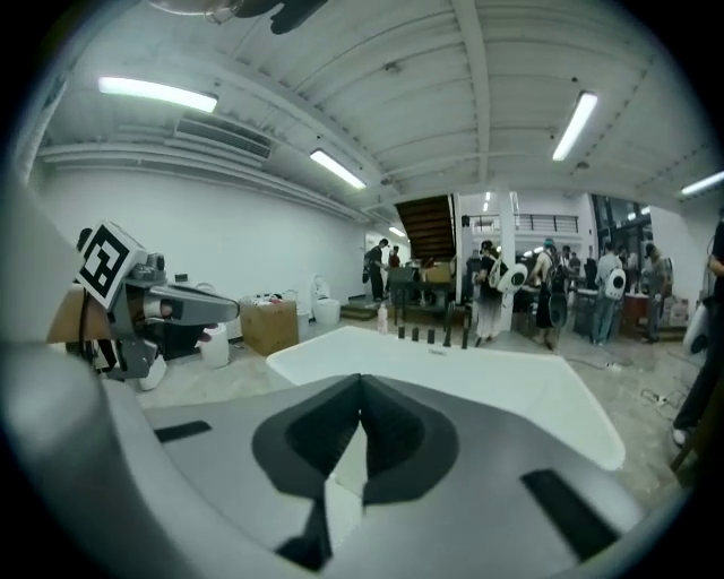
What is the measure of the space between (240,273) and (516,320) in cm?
505.6

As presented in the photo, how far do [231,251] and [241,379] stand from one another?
76.89 inches

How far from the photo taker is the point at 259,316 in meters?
1.98

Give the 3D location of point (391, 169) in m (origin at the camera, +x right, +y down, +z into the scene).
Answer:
(0.535, -2.295, 2.778)

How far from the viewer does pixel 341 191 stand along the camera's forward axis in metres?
3.52

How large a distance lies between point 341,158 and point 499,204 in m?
3.04

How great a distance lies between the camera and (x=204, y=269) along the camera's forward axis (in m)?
1.96

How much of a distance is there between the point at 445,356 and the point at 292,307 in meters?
2.11

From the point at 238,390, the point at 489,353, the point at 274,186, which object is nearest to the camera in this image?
the point at 489,353

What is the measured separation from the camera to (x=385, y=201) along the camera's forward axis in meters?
3.83

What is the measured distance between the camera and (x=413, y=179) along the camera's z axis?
312.8 centimetres

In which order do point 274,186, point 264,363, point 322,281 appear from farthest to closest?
point 322,281, point 274,186, point 264,363

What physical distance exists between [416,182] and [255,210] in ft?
10.74

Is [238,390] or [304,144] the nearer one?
[238,390]

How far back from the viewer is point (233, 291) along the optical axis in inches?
92.70

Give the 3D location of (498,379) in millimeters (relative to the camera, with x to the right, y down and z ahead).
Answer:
(639, 417, 631)

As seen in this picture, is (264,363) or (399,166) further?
(399,166)

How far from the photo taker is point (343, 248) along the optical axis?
4598mm

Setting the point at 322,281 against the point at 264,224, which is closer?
the point at 264,224

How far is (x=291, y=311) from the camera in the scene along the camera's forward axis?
2.35m

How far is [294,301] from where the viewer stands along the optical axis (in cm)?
241.4

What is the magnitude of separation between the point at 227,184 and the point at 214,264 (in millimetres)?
1280

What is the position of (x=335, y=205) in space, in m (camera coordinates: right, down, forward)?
(-0.623, -1.924, 3.545)
